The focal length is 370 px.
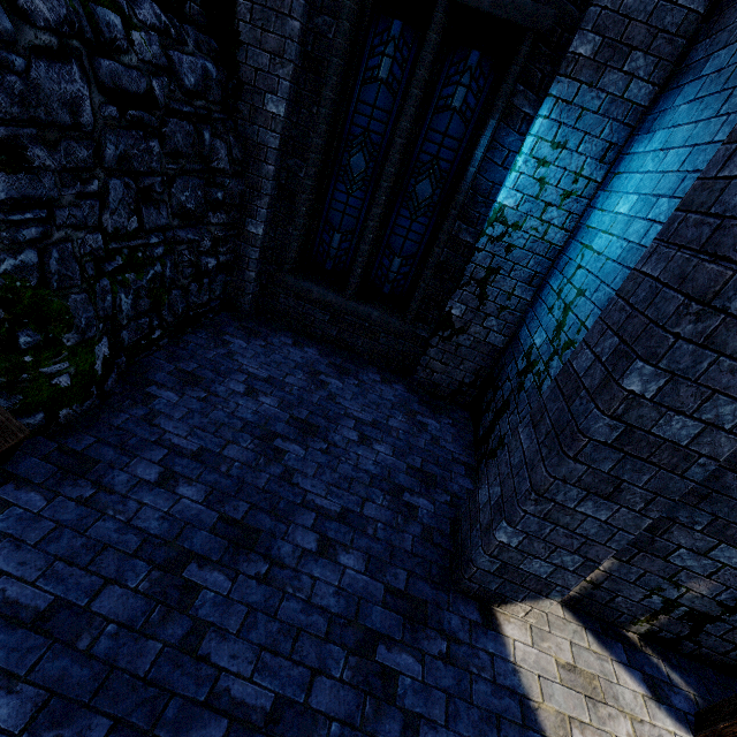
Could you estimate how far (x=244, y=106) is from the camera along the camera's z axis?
4.57 metres

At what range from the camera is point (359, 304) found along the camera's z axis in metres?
5.64

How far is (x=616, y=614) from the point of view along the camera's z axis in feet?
11.1

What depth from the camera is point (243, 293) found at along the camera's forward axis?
5.74 meters

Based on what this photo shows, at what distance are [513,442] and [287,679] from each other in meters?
2.39

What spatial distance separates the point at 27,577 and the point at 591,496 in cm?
371

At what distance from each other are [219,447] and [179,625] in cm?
158

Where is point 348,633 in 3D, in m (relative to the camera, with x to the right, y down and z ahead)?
(-0.15, 1.93, 2.68)

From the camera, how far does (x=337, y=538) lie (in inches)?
129

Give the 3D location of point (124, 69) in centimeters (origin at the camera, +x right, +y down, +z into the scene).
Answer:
(-203, -249, 307)

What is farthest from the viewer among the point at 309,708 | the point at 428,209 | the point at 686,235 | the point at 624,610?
the point at 428,209

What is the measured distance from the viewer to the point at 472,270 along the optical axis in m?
4.88

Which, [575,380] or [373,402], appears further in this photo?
[373,402]

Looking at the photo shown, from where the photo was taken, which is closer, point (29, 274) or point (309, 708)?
point (309, 708)

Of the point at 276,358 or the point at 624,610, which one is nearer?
the point at 624,610

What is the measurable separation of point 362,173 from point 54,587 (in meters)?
5.40

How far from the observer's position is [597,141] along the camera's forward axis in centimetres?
400

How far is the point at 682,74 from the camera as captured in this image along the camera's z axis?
11.8ft

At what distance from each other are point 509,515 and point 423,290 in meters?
3.38

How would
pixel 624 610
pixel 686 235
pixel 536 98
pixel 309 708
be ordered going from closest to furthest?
pixel 686 235, pixel 309 708, pixel 624 610, pixel 536 98

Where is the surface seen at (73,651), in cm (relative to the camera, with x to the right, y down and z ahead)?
(-171, 164, 213)

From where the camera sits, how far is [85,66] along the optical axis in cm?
275

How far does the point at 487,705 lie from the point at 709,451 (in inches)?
88.9
